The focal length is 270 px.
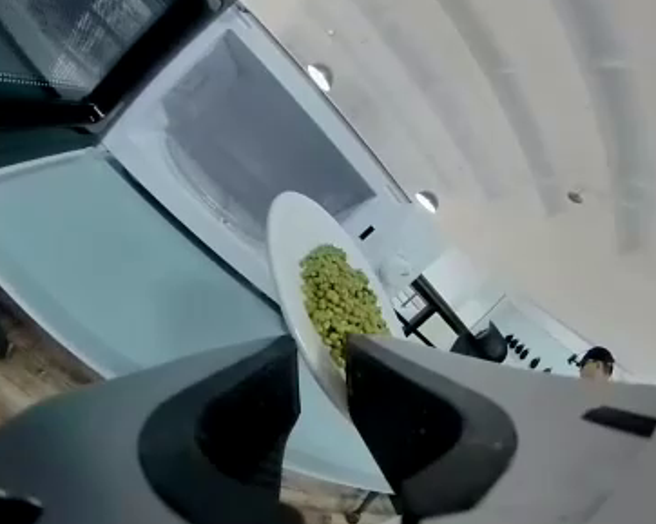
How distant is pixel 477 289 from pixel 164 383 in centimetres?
624.9

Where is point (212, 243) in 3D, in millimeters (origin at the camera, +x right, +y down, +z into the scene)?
(-151, -20, 345)

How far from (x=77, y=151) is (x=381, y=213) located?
1.267 feet

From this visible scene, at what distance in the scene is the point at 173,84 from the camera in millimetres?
251

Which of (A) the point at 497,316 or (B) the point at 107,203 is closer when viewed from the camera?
(B) the point at 107,203

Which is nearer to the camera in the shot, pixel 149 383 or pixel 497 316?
pixel 149 383

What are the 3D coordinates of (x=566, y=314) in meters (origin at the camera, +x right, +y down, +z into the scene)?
(3.921, 1.050, 3.826)

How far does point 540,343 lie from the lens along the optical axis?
4.511m

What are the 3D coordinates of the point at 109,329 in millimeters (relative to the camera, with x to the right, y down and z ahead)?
(-160, 57, 174)

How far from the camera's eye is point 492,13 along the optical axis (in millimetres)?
1979

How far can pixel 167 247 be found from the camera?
300mm

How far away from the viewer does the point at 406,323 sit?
1551 mm

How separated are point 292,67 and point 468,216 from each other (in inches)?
242.93

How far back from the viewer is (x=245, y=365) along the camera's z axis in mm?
89

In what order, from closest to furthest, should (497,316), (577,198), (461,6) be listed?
(461,6) → (577,198) → (497,316)

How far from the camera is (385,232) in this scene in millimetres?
369

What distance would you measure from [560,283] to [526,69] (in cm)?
350.5

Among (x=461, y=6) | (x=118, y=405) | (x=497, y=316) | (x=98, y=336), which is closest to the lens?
(x=118, y=405)

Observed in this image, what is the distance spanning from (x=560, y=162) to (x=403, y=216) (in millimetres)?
4334

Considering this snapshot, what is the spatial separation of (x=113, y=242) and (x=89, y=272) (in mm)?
53

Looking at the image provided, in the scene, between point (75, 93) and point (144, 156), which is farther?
point (144, 156)

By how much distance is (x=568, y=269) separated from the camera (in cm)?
433.7

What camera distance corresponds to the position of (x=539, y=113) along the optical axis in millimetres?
2691
